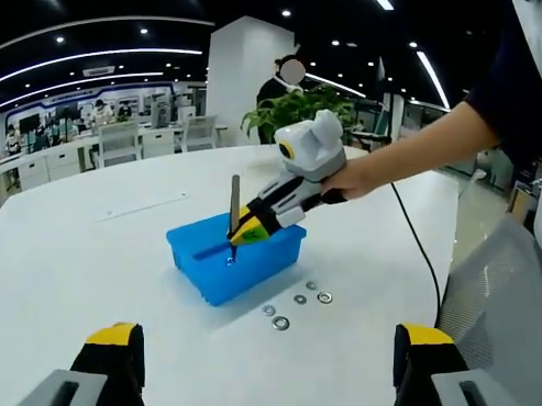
Q1. Which is farther out, the washers located at (281, 324) or the spot at pixel (222, 255)?
A1. the spot at pixel (222, 255)

Q2. Let me know the depth of the spot at pixel (375, 342). In millimeters, please.
A2. 206 mm

Q3. Please tell me the depth of the container located at (242, 268) as seen from the camera. In millimeters, please.
A3. 257 mm

Q4. Give me the range from the camera to the spot at pixel (416, 166). In millimeters, please.
A4. 262 mm

Q5. Give me the depth of the spot at pixel (162, 83). In millimeters, please.
A5. 4851 mm

Q6. What's the distance to the spot at pixel (220, 127) from the camera position in millimeters?
A6. 2952 mm

